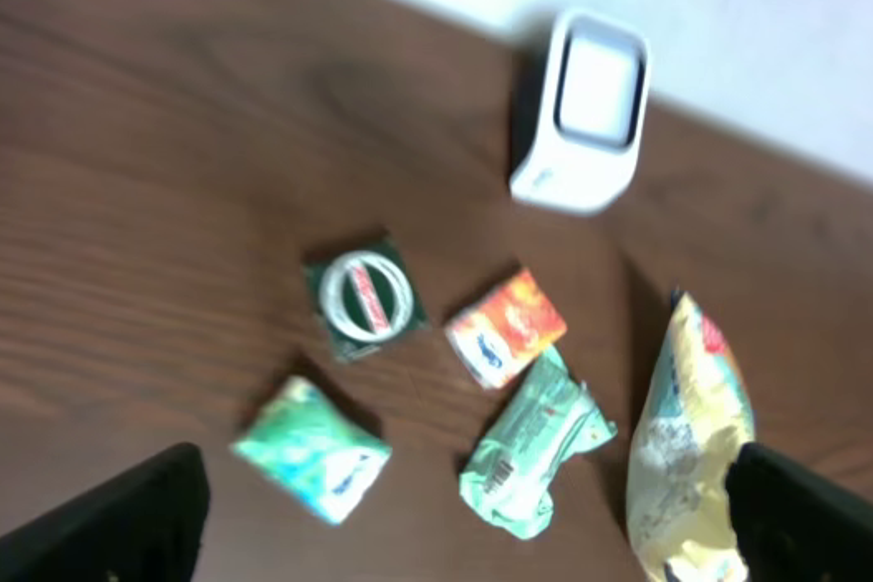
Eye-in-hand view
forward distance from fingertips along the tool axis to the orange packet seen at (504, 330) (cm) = 25
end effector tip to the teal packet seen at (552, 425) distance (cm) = 28
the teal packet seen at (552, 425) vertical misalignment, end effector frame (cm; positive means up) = -17
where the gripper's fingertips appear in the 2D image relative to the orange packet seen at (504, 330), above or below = below
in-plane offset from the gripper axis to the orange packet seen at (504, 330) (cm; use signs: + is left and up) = -3, -12
